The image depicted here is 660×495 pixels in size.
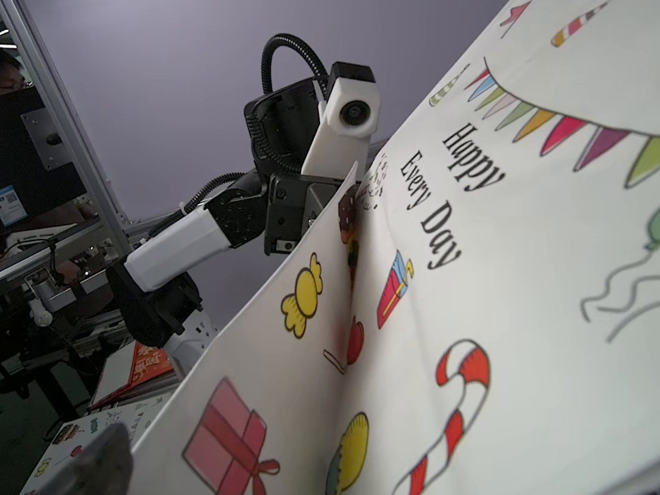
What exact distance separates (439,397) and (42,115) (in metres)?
0.943

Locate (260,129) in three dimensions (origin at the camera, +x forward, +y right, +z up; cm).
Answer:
(33.6, -6.0, 9.5)

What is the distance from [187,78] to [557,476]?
2.510ft

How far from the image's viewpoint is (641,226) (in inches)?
3.08

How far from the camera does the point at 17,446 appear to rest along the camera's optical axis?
221.5 cm

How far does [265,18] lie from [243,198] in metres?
0.442

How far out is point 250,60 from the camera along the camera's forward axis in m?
0.703

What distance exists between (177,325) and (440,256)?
480mm

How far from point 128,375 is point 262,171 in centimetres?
90.9

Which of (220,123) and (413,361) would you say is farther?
(220,123)

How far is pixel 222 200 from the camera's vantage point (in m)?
0.395

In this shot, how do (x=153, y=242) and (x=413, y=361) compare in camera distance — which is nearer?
(x=413, y=361)

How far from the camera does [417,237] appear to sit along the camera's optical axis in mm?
159

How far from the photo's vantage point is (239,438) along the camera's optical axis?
0.396 ft

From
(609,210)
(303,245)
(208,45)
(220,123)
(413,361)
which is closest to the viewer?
(609,210)

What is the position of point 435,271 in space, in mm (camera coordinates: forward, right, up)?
(136, 34, -7)

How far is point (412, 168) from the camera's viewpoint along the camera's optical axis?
0.203 metres

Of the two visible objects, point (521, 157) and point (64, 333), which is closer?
point (521, 157)

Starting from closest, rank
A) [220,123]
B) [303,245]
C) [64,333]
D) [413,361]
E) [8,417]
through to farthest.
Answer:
[413,361] → [303,245] → [220,123] → [64,333] → [8,417]

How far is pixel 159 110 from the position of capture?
0.715m

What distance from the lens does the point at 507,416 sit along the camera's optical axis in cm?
8.7

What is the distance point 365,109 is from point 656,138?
0.189 m

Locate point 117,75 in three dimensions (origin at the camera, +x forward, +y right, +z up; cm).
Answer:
(68.3, -38.3, 28.8)
